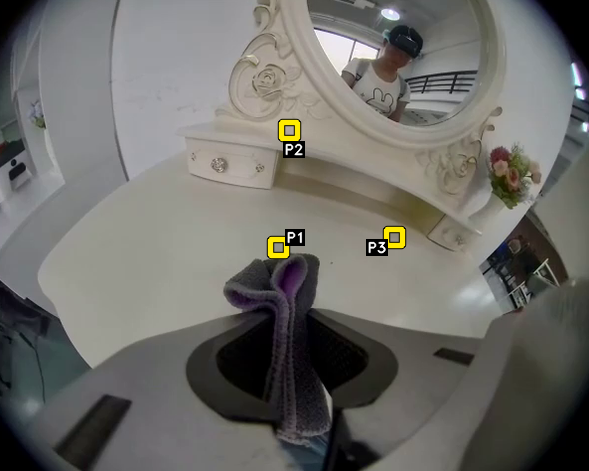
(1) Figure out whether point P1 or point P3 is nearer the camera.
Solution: point P1
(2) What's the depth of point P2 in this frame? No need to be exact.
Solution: 280 millimeters
